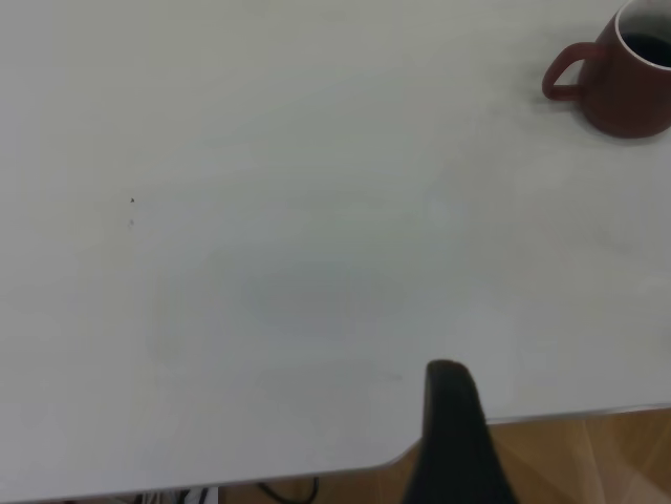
distance the point at (30, 375) and the cup seen at (629, 79)
(in centimetres) No need to be exact. Say it as you would aloud. -> Forty-nine centimetres
So how far away from us is the cup seen at (629, 79) in this picture, in centimetres? No need to be exact. Say it as you would aloud. -> Forty-nine centimetres
How far is the point at (73, 412) from me, looking through this camera, in centimetres? No need to be exact. Say it as you would aloud. -> Forty-five centimetres
Please estimate how far the point at (19, 97) lies from the point at (524, 291). (in centimetres) No need to be exact. Say it as you would aloud. -> Forty-six centimetres
Which is closer to where the photo was taken from, the point at (118, 153) or the point at (30, 375)? -> The point at (30, 375)
Depth of the point at (613, 40) from the viewer, in centimetres? No need to be exact. Say it as you would aloud. -> Forty-nine centimetres
Say how far the point at (613, 40) is from the point at (73, 412). (in centimetres) No need to be exact. Say it as you would aloud. -> Forty-eight centimetres
